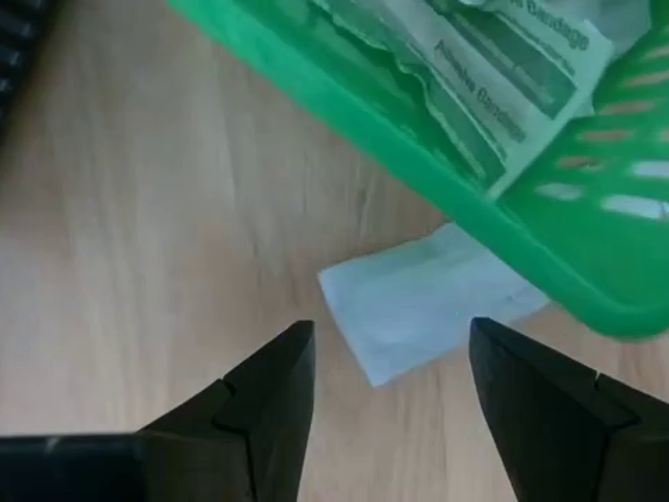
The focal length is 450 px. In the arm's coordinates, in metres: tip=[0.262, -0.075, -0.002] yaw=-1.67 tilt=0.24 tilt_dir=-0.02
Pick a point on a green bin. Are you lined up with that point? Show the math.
Green bin: pixel (633, 215)
Where the gripper would land: (388, 329)
Error right in the picture ≈ 0.035 m
Error up in the picture ≈ 0.030 m
Picture right, in the arm's axes = (cos(yaw), sin(yaw)) = (cos(-1.67), sin(-1.67)) = (-0.099, -0.995)
Picture up, in the arm's axes = (-sin(yaw), cos(yaw)) = (0.995, -0.099)
Move = error right · picture right + error up · picture up = 0.035 · (-0.099, -0.995) + 0.030 · (0.995, -0.099) = (0.026, -0.038) m
Target = tip + move = (0.262, -0.075) + (0.026, -0.038) = (0.288, -0.113) m
Distance to move = √(0.026² + (-0.038)²) = 0.046 m
Lined up (within 0.02 m)? 0.046 ≥ 0.02, so no
